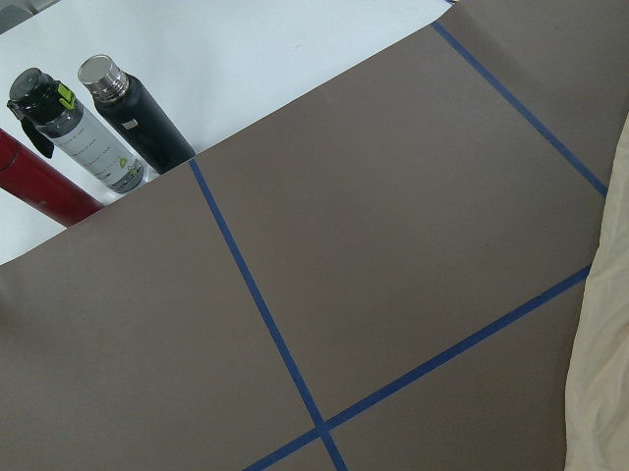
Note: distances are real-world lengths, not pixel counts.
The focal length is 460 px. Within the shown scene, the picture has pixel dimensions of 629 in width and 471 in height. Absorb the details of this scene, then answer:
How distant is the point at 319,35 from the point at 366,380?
628 mm

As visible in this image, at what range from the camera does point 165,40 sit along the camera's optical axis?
90.9cm

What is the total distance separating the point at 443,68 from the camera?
2.039 ft

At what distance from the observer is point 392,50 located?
650mm

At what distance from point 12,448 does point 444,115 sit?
0.662 metres

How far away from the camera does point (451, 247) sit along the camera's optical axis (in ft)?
1.706

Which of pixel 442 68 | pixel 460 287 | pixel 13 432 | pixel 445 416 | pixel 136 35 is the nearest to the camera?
pixel 445 416

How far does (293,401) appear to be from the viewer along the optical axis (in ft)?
1.597

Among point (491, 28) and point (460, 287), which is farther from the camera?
point (491, 28)

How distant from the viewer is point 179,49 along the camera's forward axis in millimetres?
891

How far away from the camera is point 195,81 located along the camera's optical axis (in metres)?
0.847

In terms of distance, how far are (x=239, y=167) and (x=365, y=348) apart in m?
0.297

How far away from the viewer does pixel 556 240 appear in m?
0.500

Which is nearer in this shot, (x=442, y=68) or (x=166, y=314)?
(x=166, y=314)

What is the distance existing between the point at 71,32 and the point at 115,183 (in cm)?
46.6

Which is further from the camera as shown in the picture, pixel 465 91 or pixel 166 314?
pixel 465 91

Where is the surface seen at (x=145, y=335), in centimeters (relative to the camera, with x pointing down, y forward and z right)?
(11.7, 55.1, -20.3)

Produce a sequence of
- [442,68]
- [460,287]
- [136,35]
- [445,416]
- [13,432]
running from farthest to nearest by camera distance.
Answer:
[136,35] → [442,68] → [13,432] → [460,287] → [445,416]

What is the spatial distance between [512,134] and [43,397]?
25.61 inches

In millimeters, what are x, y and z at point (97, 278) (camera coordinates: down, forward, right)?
(52, 596, -283)

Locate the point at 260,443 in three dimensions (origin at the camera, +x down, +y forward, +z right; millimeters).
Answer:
(214, 476, -56)

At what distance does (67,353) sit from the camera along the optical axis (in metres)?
0.562

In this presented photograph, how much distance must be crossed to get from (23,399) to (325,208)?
43.4 centimetres
